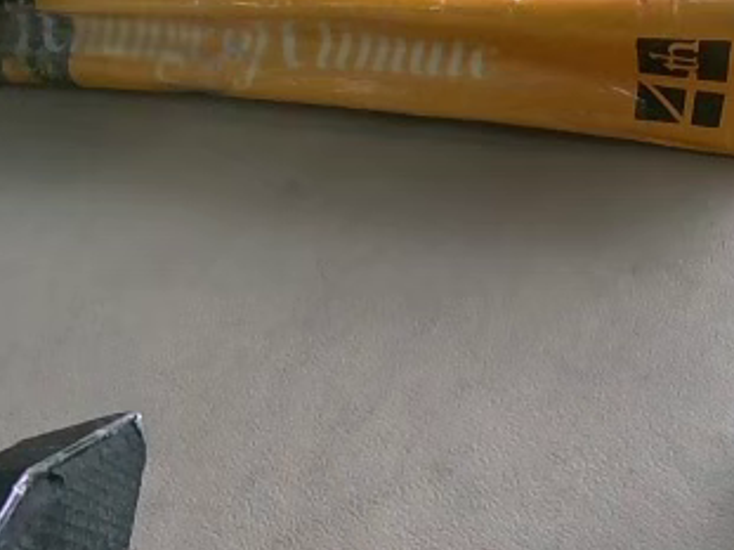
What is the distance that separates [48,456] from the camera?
7.9 centimetres

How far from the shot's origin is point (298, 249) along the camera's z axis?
14.1cm

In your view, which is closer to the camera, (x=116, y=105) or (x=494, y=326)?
(x=494, y=326)

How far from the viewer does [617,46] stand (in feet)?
0.430

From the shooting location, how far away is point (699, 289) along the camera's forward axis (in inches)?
4.90

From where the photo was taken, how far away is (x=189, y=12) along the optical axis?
15.3 centimetres

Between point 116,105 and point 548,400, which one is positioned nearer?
point 548,400

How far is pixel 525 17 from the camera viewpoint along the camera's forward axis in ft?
0.437

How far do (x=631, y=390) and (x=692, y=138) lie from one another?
0.045 m

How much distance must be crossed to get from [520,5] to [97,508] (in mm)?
90

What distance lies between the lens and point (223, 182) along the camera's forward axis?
15.5 centimetres

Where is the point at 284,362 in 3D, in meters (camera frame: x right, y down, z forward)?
(-0.011, 0.012, 0.125)

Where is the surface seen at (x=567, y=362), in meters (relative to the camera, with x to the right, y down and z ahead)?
(0.026, 0.011, 0.119)

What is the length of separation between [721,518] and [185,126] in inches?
4.40

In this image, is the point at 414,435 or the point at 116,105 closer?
the point at 414,435

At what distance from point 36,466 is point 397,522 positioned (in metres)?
0.044

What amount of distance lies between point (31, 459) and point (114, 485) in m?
0.010

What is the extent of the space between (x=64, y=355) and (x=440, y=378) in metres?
0.053

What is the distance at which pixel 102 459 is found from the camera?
3.36 inches

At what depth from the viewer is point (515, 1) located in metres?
0.133

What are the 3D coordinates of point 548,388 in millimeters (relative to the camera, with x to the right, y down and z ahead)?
(23, 14, 116)
